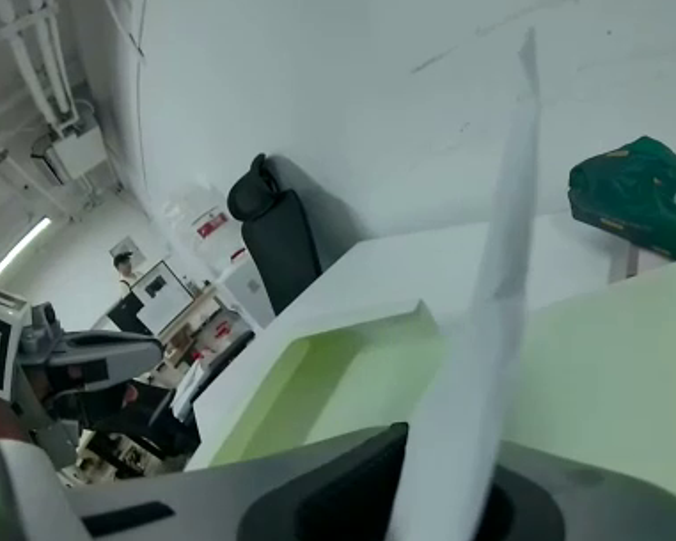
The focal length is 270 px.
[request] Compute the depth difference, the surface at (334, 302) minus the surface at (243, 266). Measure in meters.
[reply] -0.964 m
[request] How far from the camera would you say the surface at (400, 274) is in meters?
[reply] 0.505 m
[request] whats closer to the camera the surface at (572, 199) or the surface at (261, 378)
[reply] the surface at (572, 199)
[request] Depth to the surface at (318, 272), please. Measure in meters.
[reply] 0.890 m
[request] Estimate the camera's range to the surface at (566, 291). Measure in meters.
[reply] 0.227 m
